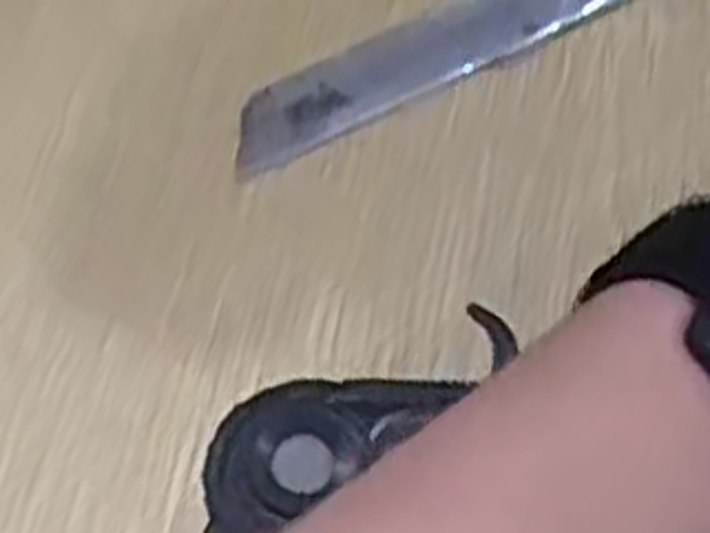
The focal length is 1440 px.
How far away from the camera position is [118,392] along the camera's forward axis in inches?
10.54

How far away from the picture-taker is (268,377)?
268 mm

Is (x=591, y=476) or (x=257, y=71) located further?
(x=257, y=71)

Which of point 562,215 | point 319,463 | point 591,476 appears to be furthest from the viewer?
point 562,215

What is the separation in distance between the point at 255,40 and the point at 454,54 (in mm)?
42

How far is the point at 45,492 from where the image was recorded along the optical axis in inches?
10.19

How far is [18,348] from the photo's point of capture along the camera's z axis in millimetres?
272

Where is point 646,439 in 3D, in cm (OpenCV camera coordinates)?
(3.9, 2.3, 18.9)

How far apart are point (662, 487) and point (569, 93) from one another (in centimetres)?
12.7

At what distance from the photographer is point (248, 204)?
11.27 inches

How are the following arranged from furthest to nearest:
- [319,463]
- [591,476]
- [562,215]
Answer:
[562,215] → [319,463] → [591,476]

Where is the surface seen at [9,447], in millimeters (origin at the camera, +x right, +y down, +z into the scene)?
(-62, 33, 263)

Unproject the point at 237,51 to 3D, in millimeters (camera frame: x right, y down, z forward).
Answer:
(-24, -45, 302)

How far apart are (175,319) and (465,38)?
8.6cm

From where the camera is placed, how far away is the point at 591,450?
0.19m

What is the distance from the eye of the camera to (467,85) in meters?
0.30

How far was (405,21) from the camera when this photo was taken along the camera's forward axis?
1.002 feet

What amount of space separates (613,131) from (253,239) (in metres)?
0.08

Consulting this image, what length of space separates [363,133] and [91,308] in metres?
0.07

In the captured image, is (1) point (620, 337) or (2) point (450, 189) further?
(2) point (450, 189)

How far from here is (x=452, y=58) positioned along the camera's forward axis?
299mm

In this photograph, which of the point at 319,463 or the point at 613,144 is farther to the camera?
the point at 613,144

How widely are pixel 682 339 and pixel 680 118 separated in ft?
0.36
